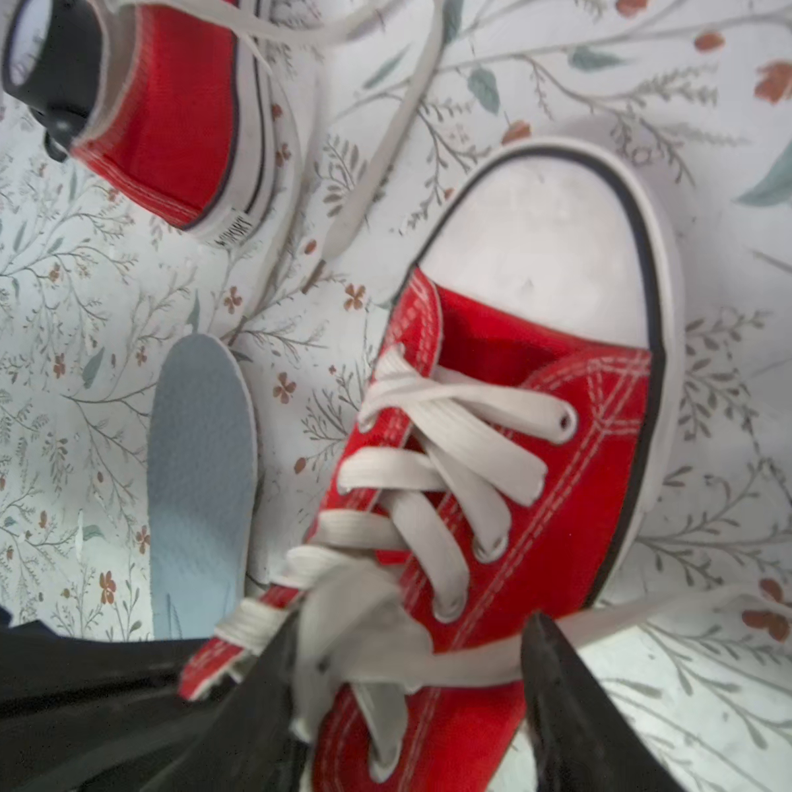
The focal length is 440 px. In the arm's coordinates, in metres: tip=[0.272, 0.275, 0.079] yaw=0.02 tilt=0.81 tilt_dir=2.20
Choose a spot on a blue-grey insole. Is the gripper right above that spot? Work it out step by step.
Blue-grey insole: pixel (202, 441)
Spot straight below the gripper: (428, 636)
Gap right in the image: about -0.161 m
Gap up in the image: about 0.047 m
Image right, in the arm's axes = (cos(yaw), sin(yaw)) = (cos(0.02), sin(0.02)) = (1.000, 0.020)
Image up, in the arm's axes = (-sin(yaw), cos(yaw)) = (-0.020, 1.000)
Move = gap right * image right + gap up * image up = -0.161 * (1.000, 0.020) + 0.047 * (-0.020, 1.000) = (-0.162, 0.044) m
New position = tip + move = (0.272, 0.275) + (-0.162, 0.044) = (0.110, 0.319) m
Length of the move = sqrt((-0.162)^2 + 0.044^2) = 0.168 m
Lined up (within 0.02 m)? 0.168 >= 0.02, so no
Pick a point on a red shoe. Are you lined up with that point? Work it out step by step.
Red shoe: pixel (532, 334)
Spot straight below the gripper: (428, 636)
Gap right in the image: about 0.019 m
Gap up in the image: about 0.067 m
Image right, in the arm's axes = (cos(yaw), sin(yaw)) = (cos(0.02), sin(0.02)) = (1.000, 0.020)
Image up, in the arm's axes = (-sin(yaw), cos(yaw)) = (-0.020, 1.000)
Move = gap right * image right + gap up * image up = 0.019 * (1.000, 0.020) + 0.067 * (-0.020, 1.000) = (0.018, 0.067) m
New position = tip + move = (0.272, 0.275) + (0.018, 0.067) = (0.290, 0.342) m
Length of the move = sqrt(0.018^2 + 0.067^2) = 0.069 m
Lined up (within 0.02 m)? 0.069 >= 0.02, so no
